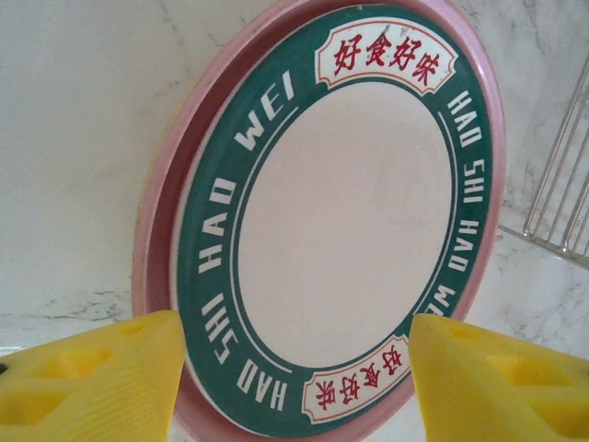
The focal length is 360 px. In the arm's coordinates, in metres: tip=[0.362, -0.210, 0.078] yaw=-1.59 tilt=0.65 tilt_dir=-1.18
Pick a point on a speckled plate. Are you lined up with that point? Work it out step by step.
Speckled plate: pixel (319, 209)
Where the gripper would land if lowered straight down: (234, 279)
Error right in the image ≈ 0.048 m
Error up in the image ≈ 0.015 m
Image right, in the arm's axes = (cos(yaw), sin(yaw)) = (cos(-1.59), sin(-1.59)) = (-0.019, -1.000)
Image up, in the arm's axes = (-sin(yaw), cos(yaw)) = (1.000, -0.019)
Move = error right × image right + error up × image up = 0.048 × (-0.019, -1.000) + 0.015 × (1.000, -0.019) = (0.014, -0.048) m
Target = tip + move = (0.362, -0.210) + (0.014, -0.048) = (0.376, -0.258) m
Length of the move = √(0.014² + (-0.048)²) = 0.050 m
Lined up (within 0.02 m)? 0.050 ≥ 0.02, so no
